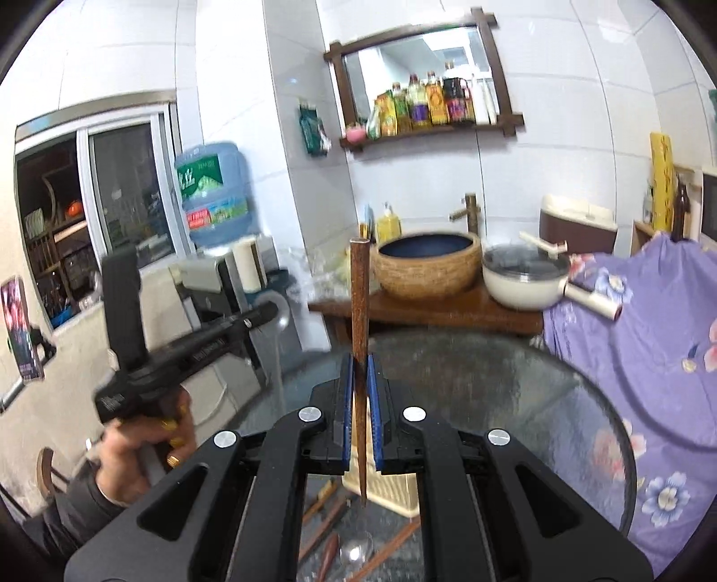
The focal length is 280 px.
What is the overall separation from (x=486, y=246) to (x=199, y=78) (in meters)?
1.555

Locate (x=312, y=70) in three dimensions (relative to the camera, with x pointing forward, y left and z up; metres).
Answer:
(0.901, 0.196, 0.940)

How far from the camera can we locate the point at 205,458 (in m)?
0.055

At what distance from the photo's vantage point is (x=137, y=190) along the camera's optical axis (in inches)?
34.17

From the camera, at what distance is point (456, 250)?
0.978 meters

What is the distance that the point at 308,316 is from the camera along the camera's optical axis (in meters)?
1.136

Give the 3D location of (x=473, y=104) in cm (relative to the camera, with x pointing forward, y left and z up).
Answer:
(76.0, -41.2, 66.2)

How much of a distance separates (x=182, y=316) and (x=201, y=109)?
977 mm

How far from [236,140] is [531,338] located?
4.097ft

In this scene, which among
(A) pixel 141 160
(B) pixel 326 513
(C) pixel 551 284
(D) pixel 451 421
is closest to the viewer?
(B) pixel 326 513

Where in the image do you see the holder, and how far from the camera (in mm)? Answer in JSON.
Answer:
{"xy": [395, 488], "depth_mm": 256}

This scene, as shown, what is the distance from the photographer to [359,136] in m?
1.014

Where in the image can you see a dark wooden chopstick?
(360, 287)

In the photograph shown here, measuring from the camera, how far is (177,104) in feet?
2.768

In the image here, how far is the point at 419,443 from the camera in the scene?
68mm

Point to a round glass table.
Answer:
(516, 403)

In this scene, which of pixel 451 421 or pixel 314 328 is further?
pixel 314 328

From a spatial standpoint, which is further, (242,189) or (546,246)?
(242,189)

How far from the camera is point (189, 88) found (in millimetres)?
864

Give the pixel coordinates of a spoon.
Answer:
[354,546]

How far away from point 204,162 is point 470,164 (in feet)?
3.243
